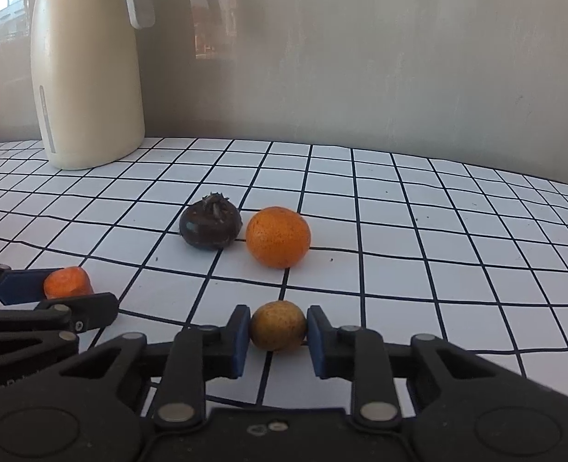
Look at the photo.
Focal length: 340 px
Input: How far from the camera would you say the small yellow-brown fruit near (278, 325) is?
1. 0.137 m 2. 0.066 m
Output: 1.
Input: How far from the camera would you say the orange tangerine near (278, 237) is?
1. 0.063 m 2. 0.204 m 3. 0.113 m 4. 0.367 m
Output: 2.
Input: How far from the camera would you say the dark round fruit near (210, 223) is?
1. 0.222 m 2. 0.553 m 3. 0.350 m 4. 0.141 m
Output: 1.
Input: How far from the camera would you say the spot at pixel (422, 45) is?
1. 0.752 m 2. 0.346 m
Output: 2.
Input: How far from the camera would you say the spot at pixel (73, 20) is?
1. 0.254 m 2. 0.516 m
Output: 1.
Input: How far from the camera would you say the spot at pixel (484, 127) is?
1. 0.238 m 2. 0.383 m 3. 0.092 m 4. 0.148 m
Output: 2.
